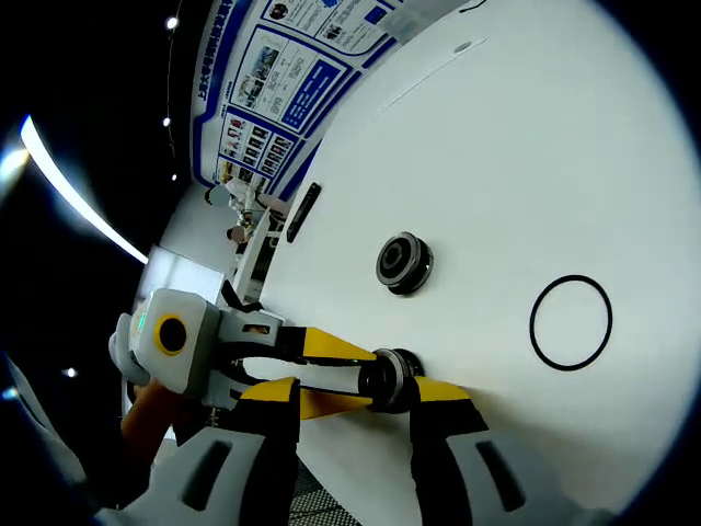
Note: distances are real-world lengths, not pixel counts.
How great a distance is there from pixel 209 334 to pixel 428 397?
142 millimetres

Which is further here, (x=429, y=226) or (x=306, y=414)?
(x=429, y=226)

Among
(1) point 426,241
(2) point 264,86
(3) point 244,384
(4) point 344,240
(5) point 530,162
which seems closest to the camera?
(5) point 530,162

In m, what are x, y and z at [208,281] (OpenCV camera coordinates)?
(-2.565, 0.166, 3.487)

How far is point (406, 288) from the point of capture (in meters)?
0.157

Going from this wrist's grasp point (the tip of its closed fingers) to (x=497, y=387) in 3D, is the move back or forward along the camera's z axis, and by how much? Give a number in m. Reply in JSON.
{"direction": "back", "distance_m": 0.039}

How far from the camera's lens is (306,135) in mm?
2316

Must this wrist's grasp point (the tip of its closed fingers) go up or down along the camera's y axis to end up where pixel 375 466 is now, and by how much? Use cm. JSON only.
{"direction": "down", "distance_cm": 7.3}

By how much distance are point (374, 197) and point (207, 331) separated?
225 mm

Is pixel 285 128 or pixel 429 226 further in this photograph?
pixel 285 128

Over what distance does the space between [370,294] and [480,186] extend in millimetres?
127

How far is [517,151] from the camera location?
0.377ft

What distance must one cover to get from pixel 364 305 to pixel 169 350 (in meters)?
0.161

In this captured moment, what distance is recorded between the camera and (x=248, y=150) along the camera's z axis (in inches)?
102.82

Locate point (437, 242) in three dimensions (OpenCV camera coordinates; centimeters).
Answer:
(5.9, -2.1, 15.8)

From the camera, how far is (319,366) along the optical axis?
9.00 inches

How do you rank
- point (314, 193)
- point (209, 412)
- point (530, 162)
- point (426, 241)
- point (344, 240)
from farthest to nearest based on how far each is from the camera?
point (209, 412) → point (314, 193) → point (344, 240) → point (426, 241) → point (530, 162)

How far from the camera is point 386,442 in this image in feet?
0.403

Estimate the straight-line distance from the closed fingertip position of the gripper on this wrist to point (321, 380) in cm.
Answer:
11.0

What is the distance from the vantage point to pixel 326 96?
1.809 metres

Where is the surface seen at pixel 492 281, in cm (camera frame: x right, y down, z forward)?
(7.6, 0.5, 11.2)

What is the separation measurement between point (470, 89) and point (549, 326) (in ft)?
0.834

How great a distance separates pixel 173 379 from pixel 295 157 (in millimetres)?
3071

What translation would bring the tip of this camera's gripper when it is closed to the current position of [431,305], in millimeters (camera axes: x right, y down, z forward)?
(45, -40, 18)

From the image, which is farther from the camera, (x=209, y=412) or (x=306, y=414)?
(x=209, y=412)

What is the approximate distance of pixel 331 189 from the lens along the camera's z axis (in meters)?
0.438

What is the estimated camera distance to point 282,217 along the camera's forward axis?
2.124 meters
